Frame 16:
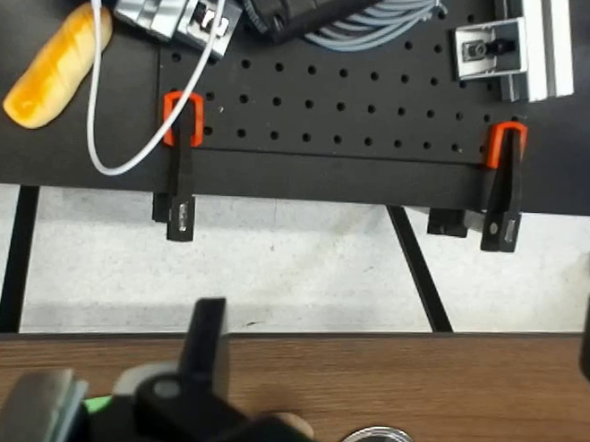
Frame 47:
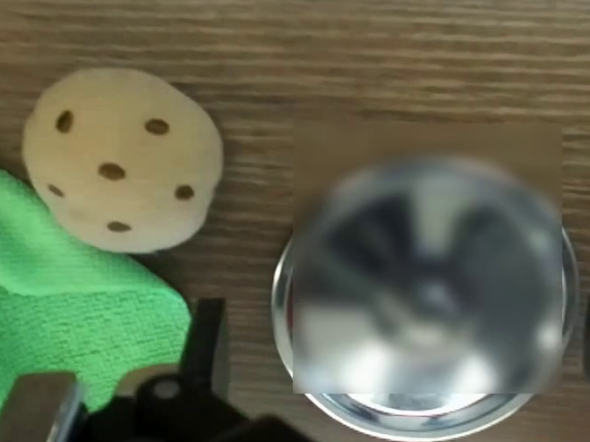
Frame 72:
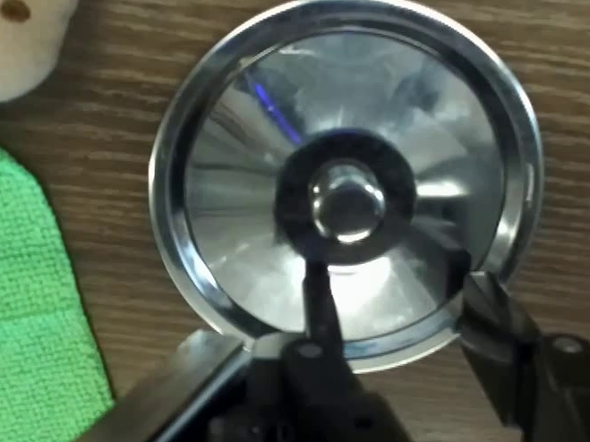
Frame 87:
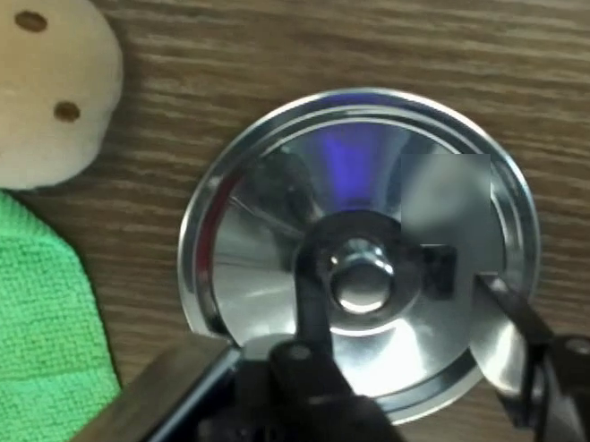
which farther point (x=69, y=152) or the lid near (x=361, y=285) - The lid near (x=361, y=285).
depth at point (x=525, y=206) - 17.8 cm.
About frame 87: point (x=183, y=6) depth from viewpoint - 16.7 cm.
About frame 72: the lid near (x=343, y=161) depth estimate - 16.6 cm.
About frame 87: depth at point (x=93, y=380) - 19.1 cm.
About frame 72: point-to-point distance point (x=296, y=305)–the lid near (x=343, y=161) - 4.1 cm.
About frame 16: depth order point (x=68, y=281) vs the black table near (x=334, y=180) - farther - Point (x=68, y=281).
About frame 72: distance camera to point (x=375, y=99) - 16.2 cm.
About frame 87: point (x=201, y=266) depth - 18.3 cm.
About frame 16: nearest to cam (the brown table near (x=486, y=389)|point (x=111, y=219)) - The brown table near (x=486, y=389).
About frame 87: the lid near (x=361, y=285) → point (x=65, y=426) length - 9.8 cm.
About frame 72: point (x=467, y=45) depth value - 15.8 cm.
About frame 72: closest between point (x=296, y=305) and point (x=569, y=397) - Point (x=569, y=397).
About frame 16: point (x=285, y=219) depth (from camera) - 134.9 cm.
